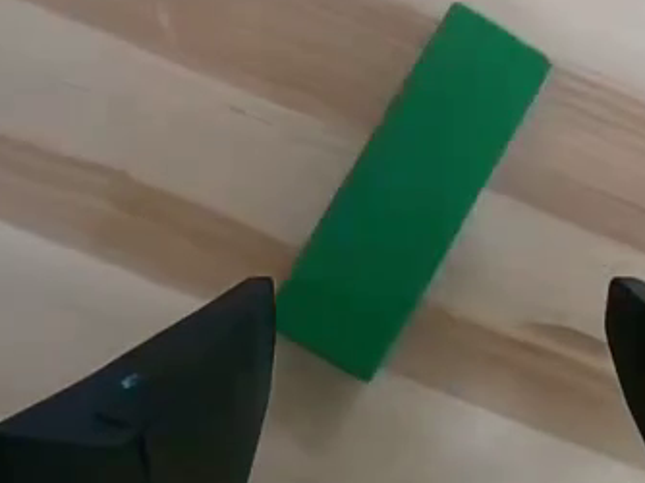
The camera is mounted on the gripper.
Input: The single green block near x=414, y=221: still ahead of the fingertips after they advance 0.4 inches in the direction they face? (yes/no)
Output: yes
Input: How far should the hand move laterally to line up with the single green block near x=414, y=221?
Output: left by 0.3 inches
